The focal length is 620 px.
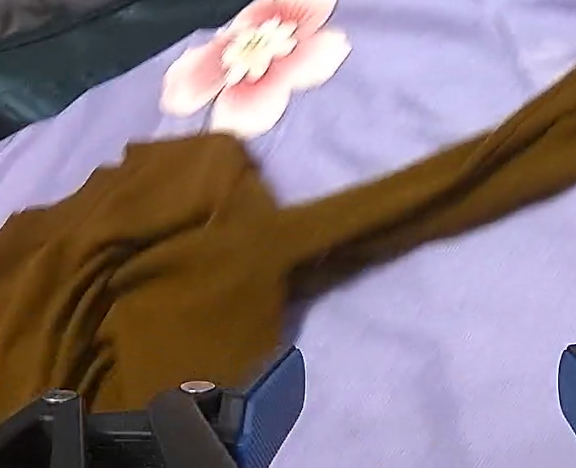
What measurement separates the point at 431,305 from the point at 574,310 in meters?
0.069

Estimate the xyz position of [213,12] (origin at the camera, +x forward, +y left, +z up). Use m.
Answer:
(0.881, 0.116, 0.313)

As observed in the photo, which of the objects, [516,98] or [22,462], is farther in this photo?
[516,98]

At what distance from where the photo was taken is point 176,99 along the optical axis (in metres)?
0.493

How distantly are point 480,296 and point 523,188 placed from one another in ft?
0.190

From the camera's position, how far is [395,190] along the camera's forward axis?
1.057ft

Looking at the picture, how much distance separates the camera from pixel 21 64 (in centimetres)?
114.8

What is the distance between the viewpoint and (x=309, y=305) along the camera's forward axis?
13.15 inches

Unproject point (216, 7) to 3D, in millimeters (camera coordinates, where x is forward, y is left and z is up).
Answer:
(870, 111, 317)

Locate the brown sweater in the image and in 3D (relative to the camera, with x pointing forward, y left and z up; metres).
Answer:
(90, 266), at (0.403, 0.130, -0.021)

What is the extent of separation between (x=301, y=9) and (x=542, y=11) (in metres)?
0.191

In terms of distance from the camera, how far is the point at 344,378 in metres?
0.302

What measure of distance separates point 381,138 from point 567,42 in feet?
0.407

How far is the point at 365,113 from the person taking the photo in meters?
0.387

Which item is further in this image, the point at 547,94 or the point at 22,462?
the point at 547,94

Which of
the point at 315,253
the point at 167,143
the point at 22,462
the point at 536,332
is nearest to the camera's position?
the point at 22,462

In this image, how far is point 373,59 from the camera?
1.336ft

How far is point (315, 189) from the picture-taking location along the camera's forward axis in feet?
1.227
